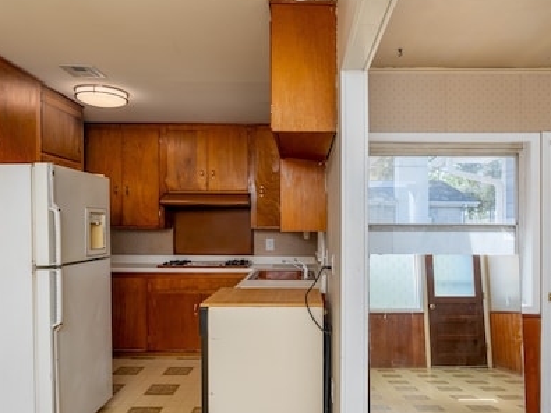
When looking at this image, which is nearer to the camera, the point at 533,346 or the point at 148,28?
the point at 148,28

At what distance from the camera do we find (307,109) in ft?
6.81

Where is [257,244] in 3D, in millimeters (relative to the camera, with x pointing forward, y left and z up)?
(5017, 219, -440)

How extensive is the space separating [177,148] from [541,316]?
3536 mm

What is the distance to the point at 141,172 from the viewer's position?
466 cm

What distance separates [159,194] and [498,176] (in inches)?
125

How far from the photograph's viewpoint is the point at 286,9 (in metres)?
2.12

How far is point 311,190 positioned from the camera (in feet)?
9.50

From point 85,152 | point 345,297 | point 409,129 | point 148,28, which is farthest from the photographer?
point 85,152

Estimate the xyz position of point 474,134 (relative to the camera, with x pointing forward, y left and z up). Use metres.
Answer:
(3.11, -1.34, 0.49)

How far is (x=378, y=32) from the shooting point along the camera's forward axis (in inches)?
57.4

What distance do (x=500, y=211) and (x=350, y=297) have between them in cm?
203

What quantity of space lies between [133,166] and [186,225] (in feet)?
2.93

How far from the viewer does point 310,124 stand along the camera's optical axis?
2068mm

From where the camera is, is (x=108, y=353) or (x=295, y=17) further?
(x=108, y=353)

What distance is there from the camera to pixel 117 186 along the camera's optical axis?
4.64 m

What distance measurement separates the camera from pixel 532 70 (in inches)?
124

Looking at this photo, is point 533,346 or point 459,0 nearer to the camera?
point 459,0

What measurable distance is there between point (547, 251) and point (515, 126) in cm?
89

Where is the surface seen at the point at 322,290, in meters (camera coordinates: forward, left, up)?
(2.81, -0.29, -0.54)

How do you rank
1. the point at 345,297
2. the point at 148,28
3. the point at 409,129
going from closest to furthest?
the point at 345,297 < the point at 148,28 < the point at 409,129

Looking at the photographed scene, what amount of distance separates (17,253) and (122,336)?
93.3 inches

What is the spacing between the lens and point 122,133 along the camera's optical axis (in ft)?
15.3
